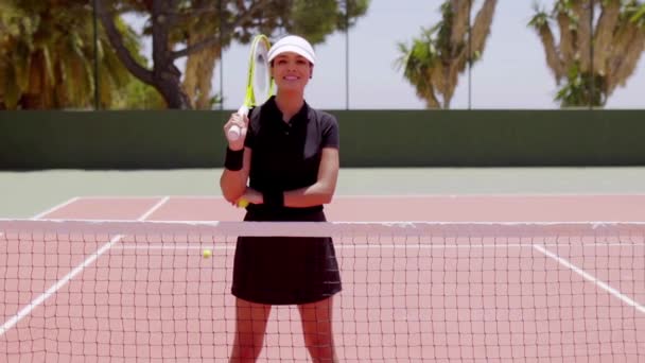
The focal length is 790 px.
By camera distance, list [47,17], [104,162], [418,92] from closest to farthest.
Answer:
[104,162], [47,17], [418,92]

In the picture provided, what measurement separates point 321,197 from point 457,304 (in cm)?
284

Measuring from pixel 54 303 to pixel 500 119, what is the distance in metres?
14.5

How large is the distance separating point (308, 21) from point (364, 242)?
14.5 metres

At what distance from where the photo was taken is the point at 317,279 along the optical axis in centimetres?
278

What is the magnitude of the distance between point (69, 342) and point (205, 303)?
3.81ft

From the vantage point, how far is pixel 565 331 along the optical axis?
4.62 m

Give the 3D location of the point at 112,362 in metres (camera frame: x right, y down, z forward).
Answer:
(-1.08, 0.93, 4.07)

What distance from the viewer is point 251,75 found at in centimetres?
296

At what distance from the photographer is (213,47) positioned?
22625 mm

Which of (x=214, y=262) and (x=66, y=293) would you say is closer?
(x=66, y=293)

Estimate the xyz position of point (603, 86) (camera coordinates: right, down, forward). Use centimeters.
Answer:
(1131, -383, 3188)

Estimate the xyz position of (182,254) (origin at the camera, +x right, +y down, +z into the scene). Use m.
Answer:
(-1.26, 0.65, 7.12)

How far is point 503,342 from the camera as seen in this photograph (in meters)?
4.44

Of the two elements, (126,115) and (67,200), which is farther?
(126,115)

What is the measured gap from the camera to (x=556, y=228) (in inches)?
123

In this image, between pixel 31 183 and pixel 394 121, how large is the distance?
805cm

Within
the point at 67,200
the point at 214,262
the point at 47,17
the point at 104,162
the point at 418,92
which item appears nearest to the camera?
the point at 214,262

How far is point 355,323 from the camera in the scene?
4.65m

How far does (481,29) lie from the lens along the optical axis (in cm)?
2445

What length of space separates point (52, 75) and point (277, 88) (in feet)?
68.1

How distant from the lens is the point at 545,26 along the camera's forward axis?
3083cm

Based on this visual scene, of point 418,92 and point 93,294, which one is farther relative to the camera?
point 418,92
